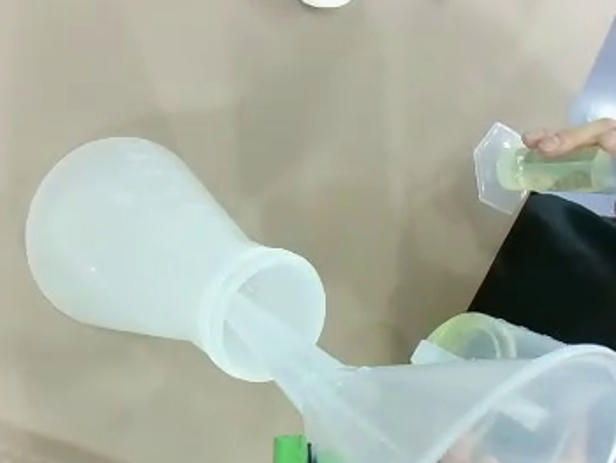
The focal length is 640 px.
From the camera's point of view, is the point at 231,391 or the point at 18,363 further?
the point at 231,391

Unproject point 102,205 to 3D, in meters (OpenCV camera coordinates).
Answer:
(-0.094, -0.014, 0.285)

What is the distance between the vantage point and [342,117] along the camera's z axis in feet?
1.41

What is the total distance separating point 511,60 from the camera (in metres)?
0.52

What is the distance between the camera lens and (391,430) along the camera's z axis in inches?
4.71

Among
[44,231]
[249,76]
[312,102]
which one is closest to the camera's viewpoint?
[44,231]

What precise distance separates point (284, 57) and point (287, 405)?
24.4cm

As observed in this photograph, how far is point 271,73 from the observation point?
1.280 ft

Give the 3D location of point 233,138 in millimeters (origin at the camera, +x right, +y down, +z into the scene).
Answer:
(-45, -57, 384)

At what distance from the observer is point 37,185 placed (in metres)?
0.32

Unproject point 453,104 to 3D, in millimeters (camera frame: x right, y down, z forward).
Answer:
(114, -102, 492)

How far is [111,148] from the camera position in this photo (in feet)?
1.08

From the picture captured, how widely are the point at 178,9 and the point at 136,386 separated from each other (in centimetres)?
22.7

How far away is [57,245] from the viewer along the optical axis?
0.30 m

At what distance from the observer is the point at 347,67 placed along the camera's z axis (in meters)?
0.42

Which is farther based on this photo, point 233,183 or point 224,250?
point 233,183

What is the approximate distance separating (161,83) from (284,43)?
0.284ft

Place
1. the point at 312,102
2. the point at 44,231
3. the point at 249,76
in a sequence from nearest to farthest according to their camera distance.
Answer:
the point at 44,231
the point at 249,76
the point at 312,102

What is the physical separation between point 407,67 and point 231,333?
306 millimetres

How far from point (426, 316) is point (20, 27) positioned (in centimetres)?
37.9

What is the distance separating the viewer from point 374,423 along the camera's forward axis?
0.412ft

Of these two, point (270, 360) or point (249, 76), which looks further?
point (249, 76)

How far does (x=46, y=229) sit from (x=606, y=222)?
48.3 centimetres
